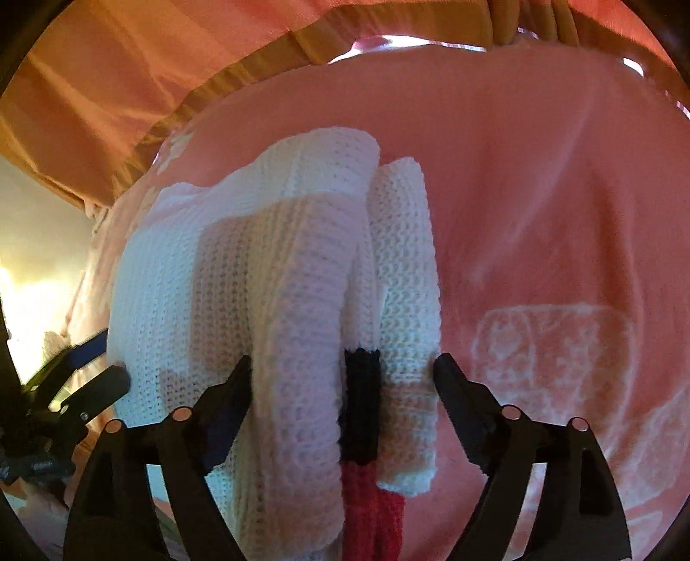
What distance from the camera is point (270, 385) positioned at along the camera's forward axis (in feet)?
0.272

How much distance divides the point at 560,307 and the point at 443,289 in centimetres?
7.3

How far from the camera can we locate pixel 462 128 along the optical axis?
0.166m

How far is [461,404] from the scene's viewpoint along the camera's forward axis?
78 mm

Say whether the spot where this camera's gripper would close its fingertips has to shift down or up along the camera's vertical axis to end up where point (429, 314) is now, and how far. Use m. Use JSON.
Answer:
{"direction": "up", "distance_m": 0.026}

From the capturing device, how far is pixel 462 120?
6.63 inches

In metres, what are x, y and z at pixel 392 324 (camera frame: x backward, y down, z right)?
(-0.112, 0.014, 0.021)

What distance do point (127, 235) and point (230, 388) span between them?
0.469 m

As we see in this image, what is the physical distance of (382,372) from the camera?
10.9 centimetres

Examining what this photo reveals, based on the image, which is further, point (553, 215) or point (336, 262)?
point (553, 215)

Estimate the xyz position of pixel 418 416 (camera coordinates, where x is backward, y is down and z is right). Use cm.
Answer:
(-10.0, 5.2, 3.2)

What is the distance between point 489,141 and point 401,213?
0.383 feet

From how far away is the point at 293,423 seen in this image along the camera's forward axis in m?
0.081

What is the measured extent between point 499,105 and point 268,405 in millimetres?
265

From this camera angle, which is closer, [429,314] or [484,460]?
[484,460]

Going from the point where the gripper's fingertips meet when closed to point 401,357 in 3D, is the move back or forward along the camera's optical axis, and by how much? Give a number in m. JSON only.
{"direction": "back", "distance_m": 0.021}

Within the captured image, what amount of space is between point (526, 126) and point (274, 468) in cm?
26.4

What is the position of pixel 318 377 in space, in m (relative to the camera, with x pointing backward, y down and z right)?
(-0.090, 0.031, -0.009)

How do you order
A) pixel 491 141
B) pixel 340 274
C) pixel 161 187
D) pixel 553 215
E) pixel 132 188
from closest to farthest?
1. pixel 340 274
2. pixel 553 215
3. pixel 491 141
4. pixel 161 187
5. pixel 132 188

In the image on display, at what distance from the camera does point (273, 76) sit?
1.073 ft

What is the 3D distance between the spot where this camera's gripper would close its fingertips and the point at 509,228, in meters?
0.125

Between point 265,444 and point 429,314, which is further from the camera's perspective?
point 429,314

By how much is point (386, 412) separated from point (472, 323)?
6.6 centimetres

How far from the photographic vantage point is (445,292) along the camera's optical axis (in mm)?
141

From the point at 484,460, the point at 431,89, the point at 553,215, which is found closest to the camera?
the point at 484,460

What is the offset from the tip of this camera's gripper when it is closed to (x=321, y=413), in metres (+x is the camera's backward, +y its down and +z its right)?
(0.041, 0.007, -0.009)

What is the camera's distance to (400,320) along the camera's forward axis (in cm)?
11.2
